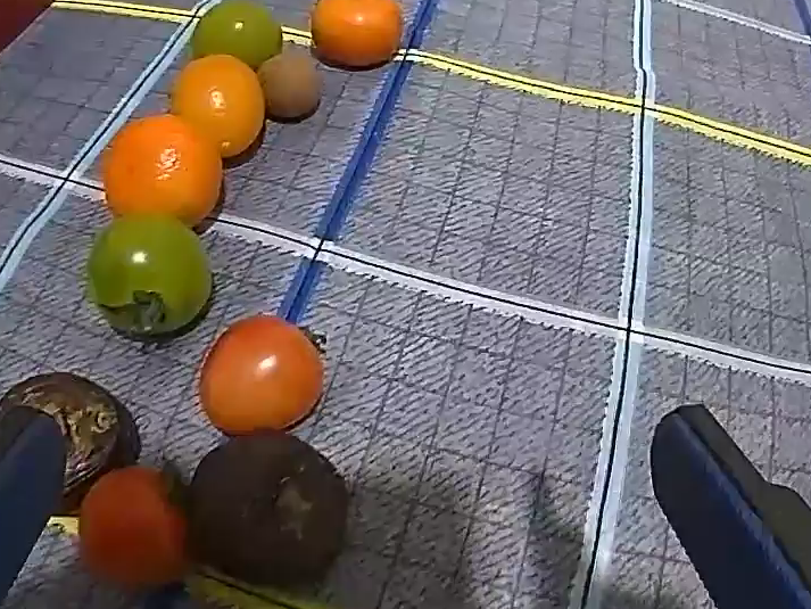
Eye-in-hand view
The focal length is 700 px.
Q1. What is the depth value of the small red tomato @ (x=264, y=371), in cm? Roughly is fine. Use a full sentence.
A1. The distance from the camera to the small red tomato @ (x=264, y=371) is 17 centimeters.

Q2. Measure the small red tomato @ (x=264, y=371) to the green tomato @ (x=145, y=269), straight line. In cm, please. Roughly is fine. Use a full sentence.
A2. From the small red tomato @ (x=264, y=371) to the green tomato @ (x=145, y=269) it is 5 centimeters.

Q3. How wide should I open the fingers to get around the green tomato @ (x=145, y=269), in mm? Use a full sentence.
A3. A grasp on the green tomato @ (x=145, y=269) requires a jaw opening of about 37 millimeters.

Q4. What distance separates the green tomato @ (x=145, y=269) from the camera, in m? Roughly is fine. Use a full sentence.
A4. The green tomato @ (x=145, y=269) is at a depth of 0.19 meters.

